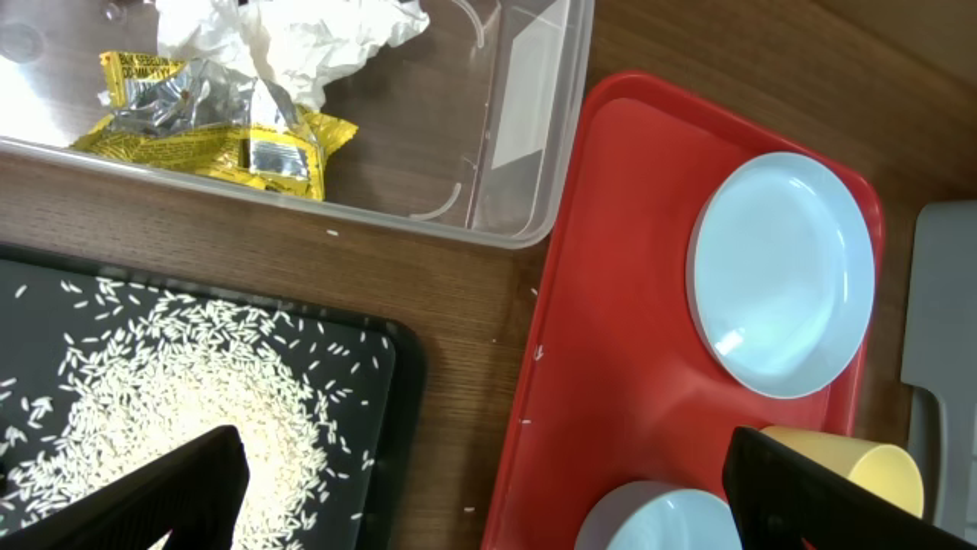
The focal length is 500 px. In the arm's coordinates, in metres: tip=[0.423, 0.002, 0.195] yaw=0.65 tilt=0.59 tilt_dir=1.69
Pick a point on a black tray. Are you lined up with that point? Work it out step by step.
Black tray: pixel (38, 321)
Spot straight below the gripper: (375, 347)
Error right in the image ≈ -0.159 m
Error up in the image ≈ 0.015 m
Image right, in the arm's axes = (cos(yaw), sin(yaw)) = (cos(0.65), sin(0.65)) = (0.796, 0.605)
Image up, in the arm's axes = (-sin(yaw), cos(yaw)) = (-0.605, 0.796)
Move = error right * image right + error up * image up = -0.159 * (0.796, 0.605) + 0.015 * (-0.605, 0.796) = (-0.136, -0.084) m
Target = tip + move = (0.423, 0.002) + (-0.136, -0.084) = (0.287, -0.082) m
Length of the move = sqrt((-0.136)^2 + (-0.084)^2) = 0.160 m
Lined up (within 0.02 m)? 0.160 >= 0.02, so no
